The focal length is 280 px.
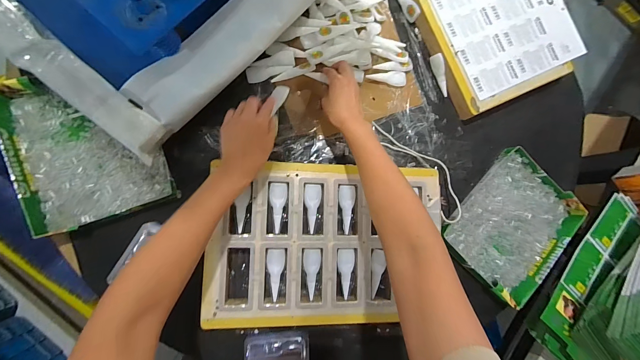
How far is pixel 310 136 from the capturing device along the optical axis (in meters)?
0.55

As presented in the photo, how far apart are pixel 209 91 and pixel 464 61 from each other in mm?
492

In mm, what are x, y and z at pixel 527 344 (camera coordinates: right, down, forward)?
(431, 341, 587)

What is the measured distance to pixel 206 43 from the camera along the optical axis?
17.70 inches

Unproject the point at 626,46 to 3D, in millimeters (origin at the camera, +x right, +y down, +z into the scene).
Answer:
(1753, -763, 1617)

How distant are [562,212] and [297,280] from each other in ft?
1.87

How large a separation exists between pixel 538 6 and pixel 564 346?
0.68m

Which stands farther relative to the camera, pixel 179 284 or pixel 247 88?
pixel 247 88

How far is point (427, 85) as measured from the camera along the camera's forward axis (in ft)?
1.94

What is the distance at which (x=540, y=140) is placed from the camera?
0.62m

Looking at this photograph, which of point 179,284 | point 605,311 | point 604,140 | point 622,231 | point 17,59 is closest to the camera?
point 179,284

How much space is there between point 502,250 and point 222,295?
54.6 cm

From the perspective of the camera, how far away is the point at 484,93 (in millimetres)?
569

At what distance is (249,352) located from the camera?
1.561 ft

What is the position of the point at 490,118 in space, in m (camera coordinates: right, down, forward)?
(0.358, -0.128, 0.593)

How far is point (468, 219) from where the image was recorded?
56.2cm

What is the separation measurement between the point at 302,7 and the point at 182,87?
9.95 inches

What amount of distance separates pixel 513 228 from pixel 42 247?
0.98 m

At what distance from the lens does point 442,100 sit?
592 millimetres

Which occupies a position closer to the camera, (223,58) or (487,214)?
(223,58)

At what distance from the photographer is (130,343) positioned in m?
0.28

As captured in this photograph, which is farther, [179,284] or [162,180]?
[162,180]

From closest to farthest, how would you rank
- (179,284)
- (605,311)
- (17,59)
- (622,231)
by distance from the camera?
(179,284) → (17,59) → (605,311) → (622,231)
